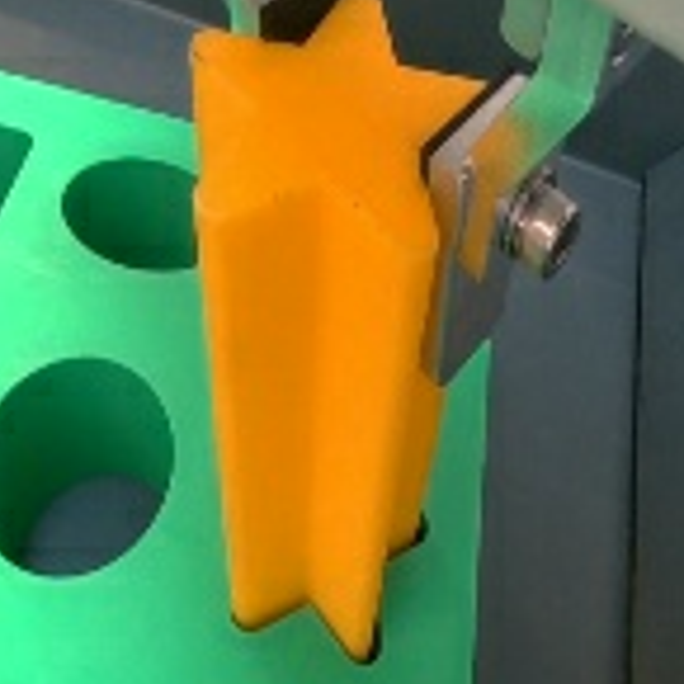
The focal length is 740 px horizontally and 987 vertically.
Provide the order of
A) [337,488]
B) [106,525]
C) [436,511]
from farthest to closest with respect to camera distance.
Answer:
[106,525]
[436,511]
[337,488]

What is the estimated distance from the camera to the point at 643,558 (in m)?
0.26

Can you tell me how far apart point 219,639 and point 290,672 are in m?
0.02

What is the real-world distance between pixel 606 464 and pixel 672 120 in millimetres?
140

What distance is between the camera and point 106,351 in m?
0.22

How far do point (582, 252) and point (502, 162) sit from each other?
0.25 m

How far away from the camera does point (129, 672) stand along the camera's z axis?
0.17m

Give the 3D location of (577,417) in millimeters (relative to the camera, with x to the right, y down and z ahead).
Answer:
(94, 23, 294)

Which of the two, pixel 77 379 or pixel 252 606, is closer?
pixel 252 606

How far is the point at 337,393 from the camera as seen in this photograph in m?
0.14

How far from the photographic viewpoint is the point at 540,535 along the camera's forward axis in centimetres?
26.6

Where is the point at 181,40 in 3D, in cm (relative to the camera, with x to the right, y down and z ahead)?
(-8.0, -11.2, 37.1)

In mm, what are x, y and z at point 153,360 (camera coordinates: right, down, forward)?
(-56, 4, 219)

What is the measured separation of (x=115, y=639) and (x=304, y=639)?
0.05 meters

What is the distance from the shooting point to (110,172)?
259 millimetres

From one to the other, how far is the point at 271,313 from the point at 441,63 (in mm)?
264

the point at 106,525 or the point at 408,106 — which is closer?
the point at 408,106

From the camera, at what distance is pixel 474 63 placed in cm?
35.9

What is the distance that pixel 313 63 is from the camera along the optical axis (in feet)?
0.44

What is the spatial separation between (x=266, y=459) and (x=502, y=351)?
0.18 metres

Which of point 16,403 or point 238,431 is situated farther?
point 16,403

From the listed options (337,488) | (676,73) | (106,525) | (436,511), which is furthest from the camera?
(676,73)

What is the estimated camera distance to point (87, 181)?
10.08 inches
